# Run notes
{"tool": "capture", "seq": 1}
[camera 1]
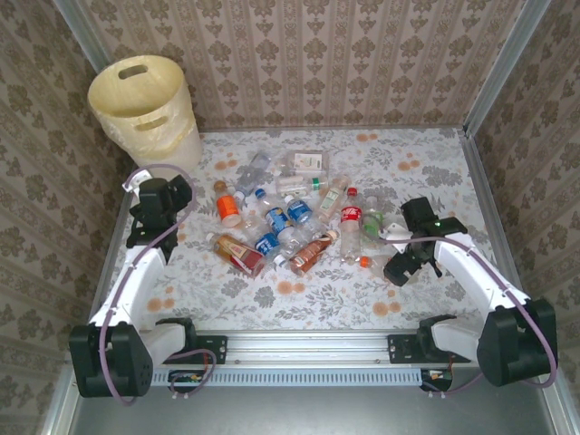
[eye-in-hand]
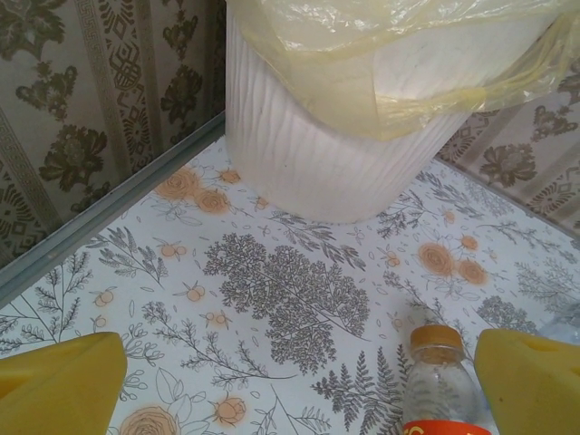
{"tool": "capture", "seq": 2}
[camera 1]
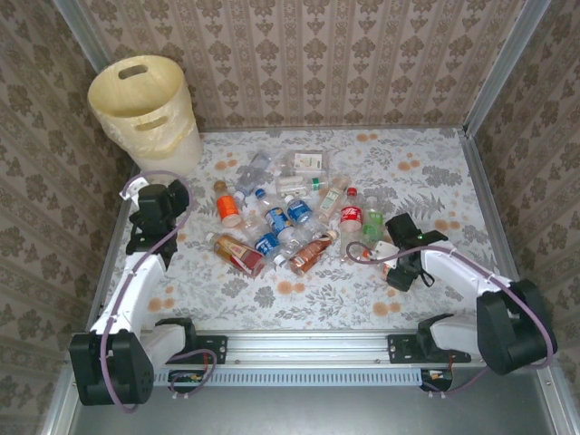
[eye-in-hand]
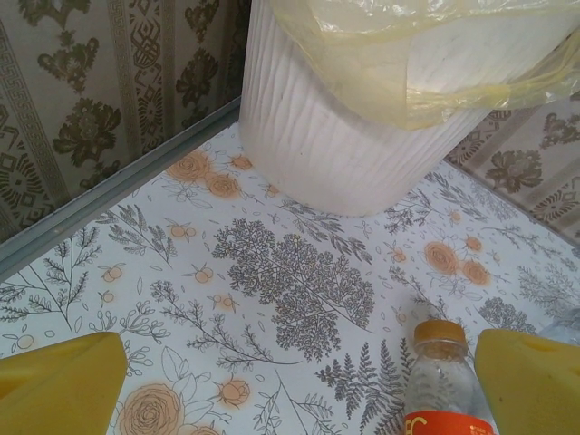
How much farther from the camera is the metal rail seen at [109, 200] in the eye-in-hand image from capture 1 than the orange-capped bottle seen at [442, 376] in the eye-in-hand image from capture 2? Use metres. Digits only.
0.098
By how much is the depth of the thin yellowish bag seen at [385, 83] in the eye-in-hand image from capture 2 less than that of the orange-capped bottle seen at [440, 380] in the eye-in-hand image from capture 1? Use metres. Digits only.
0.080
